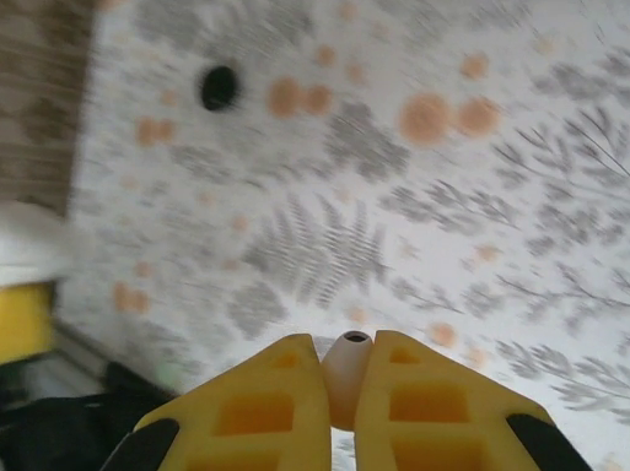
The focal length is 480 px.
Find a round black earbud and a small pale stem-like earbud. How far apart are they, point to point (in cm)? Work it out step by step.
Round black earbud: at (219, 87), depth ≈ 48.2 cm
Small pale stem-like earbud: at (346, 377), depth ≈ 7.8 cm
Gap across the image ≈ 17.2 cm
Depth gap = 48.2 - 7.8 = 40.4 cm
Total distance = √(gap across the image² + depth gap²) = √(17.2² + 40.4²) = 43.9 cm
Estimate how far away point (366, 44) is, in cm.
40.8
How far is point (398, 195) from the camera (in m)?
0.381
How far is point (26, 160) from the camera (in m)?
0.676
